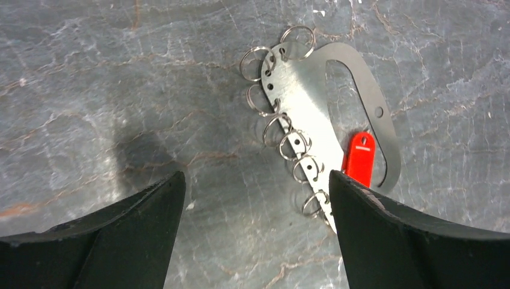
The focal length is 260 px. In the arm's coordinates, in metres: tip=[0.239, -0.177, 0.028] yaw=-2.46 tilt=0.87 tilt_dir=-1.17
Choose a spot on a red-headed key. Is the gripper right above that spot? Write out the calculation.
Red-headed key: at (362, 147)
Where the gripper would land: (246, 172)
Error right in the picture ≈ 0.085 m
Error up in the picture ≈ 0.015 m
Picture right, in the arm's axes = (cos(yaw), sin(yaw)) = (cos(-2.46), sin(-2.46)) = (-0.777, -0.630)
Picture up, in the arm's axes = (-sin(yaw), cos(yaw)) = (0.630, -0.777)
Move = error right · picture right + error up · picture up = 0.085 · (-0.777, -0.630) + 0.015 · (0.630, -0.777) = (-0.057, -0.065) m
New position = tip + move = (0.239, -0.177) + (-0.057, -0.065) = (0.182, -0.242) m
Length of the move = √((-0.057)² + (-0.065)²) = 0.086 m
Lined up (within 0.02 m)? 0.086 ≥ 0.02, so no
